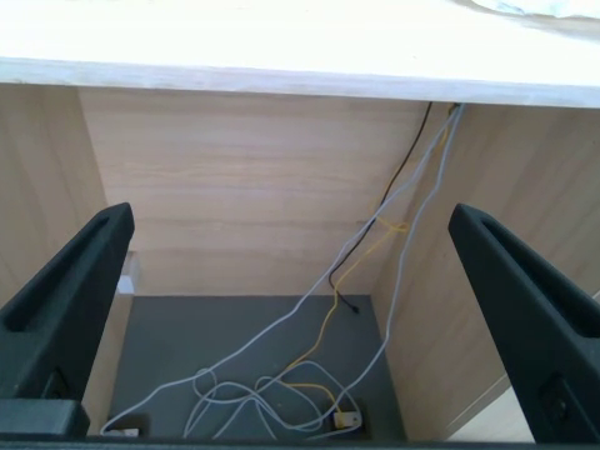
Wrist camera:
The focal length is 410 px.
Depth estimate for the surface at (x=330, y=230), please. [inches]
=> 42.6
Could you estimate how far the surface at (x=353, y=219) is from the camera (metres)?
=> 1.067
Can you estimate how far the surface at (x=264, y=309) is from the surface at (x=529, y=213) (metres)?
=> 0.760
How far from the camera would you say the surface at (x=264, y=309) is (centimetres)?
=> 122.1
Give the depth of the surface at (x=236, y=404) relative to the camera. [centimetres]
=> 104.1
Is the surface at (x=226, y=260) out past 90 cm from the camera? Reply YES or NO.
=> YES.
